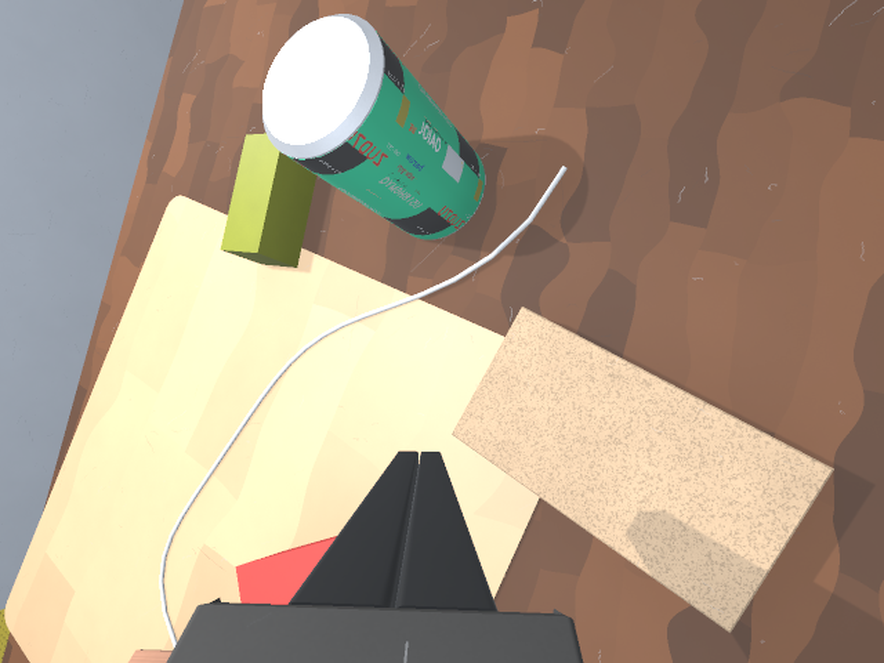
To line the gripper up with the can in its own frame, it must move 9.7 centimetres up.
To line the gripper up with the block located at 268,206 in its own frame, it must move 4.8 centimetres up.
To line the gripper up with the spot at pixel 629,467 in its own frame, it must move 4.1 centimetres down.
